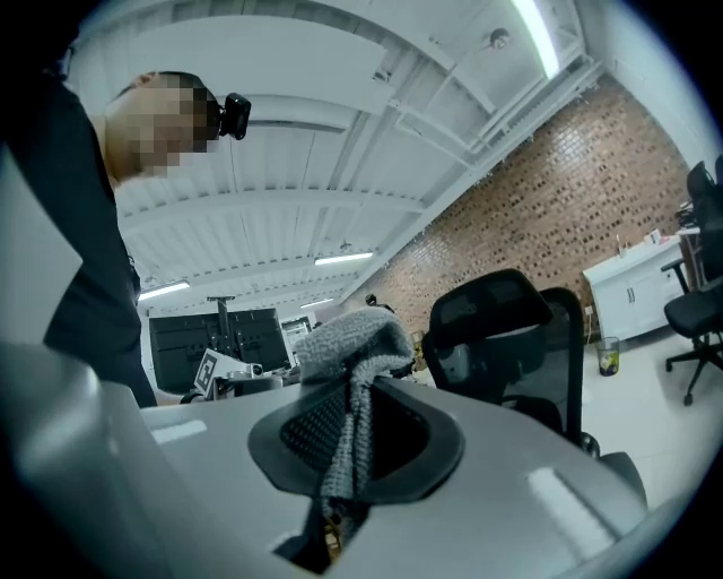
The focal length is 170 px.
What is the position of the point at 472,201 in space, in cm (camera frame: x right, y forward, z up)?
(164.4, 214.6, 128.7)

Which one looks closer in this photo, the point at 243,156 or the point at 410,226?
the point at 243,156

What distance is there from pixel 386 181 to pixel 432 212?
1.04m

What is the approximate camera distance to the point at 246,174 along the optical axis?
4.480ft

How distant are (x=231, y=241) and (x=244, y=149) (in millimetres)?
1420

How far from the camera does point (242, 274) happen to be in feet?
9.11

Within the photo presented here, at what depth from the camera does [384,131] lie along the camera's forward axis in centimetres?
142.9

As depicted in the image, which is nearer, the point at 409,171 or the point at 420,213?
the point at 409,171

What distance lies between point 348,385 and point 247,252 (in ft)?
10.28

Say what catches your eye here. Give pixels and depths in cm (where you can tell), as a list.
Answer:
- chair (508, 334): 39.7 cm
- cloth (349, 373)

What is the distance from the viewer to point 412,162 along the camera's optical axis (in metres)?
1.94

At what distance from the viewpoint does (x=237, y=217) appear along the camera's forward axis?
178.7cm

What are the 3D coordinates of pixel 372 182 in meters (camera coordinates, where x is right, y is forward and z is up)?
(0.132, 2.133, 1.444)

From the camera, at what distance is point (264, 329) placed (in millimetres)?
1529

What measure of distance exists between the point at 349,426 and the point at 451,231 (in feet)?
10.09

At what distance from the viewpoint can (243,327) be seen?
1369 mm

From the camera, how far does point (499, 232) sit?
1.92m
